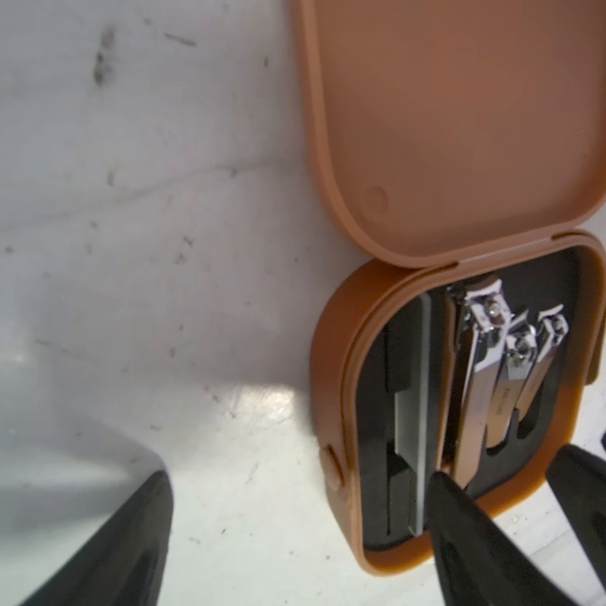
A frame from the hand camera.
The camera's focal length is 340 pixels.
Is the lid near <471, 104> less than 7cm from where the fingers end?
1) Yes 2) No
2)

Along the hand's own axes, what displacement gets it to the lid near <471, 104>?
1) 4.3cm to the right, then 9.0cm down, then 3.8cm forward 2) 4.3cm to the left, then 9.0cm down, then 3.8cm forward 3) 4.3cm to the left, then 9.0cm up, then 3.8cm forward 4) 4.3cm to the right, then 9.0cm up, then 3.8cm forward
4)

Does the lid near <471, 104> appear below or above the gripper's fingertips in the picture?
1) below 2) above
2)

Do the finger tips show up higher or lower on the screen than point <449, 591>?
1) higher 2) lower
1)

